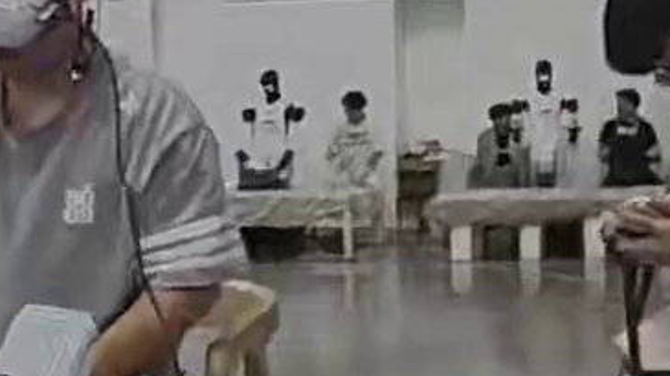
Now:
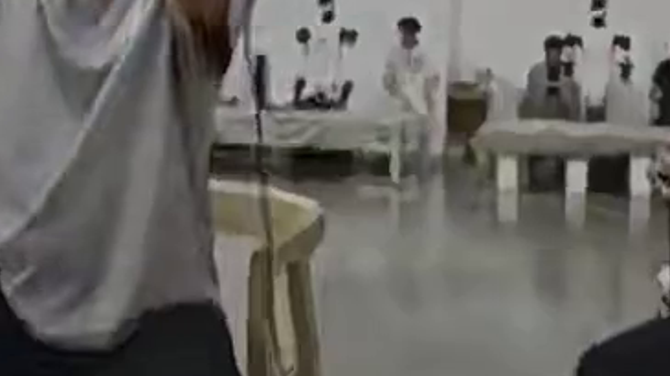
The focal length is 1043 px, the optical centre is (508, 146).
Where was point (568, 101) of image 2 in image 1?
[517, 168]
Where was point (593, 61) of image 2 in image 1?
[541, 126]
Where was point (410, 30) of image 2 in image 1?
[355, 104]
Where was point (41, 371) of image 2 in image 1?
out of view
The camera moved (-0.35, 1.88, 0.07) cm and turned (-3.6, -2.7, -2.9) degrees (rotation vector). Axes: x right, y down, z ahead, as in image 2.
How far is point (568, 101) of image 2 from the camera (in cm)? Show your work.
Match in image 1: (517, 168)
Lens distortion: small
Without the rotation = (517, 168) rotated by (3.6, 2.7, 2.9) degrees = (567, 104)
Shift in y = 104 - 101 = 3 px, too small to triangulate
Depth ≈ 881.5 cm
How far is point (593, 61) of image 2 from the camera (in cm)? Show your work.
Match in image 1: (541, 126)
Lens distortion: small
Without the rotation = (541, 126) rotated by (3.6, 2.7, 2.9) degrees = (593, 63)
Shift in y = 63 - 61 = 2 px, too small to triangulate
Depth ≈ 886.3 cm
